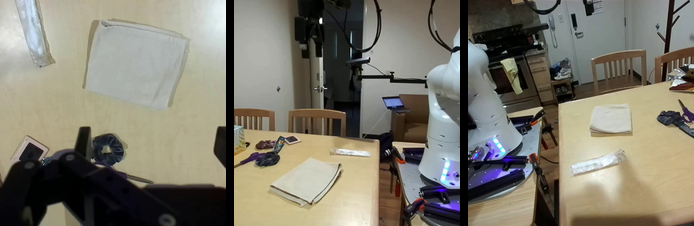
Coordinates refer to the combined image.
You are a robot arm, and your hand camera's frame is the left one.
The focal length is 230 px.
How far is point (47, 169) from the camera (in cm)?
11.4
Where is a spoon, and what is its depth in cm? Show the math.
Position in the image: (32, 31)
Edge pixels: (24, 35), (44, 29)
Apparent size = sqrt((44 - 24)^2 + (35 - 29)^2) = 21 px
Physical size: about 5.2 cm
Distance from the camera = focal length * physical size / apparent size = 230 * 5.2 / 21 = 57.0 cm
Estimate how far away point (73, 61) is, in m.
0.603
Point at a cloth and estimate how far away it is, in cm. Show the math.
Position in the image: (136, 64)
Edge pixels: (86, 51), (182, 74)
Apparent size = sqrt((182 - 86)^2 + (74 - 51)^2) = 99 px
Physical size: about 24.8 cm
Distance from the camera = focal length * physical size / apparent size = 230 * 24.8 / 99 = 57.6 cm
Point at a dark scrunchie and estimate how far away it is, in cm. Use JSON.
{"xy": [107, 149], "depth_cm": 69.4}
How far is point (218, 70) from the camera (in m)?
0.574
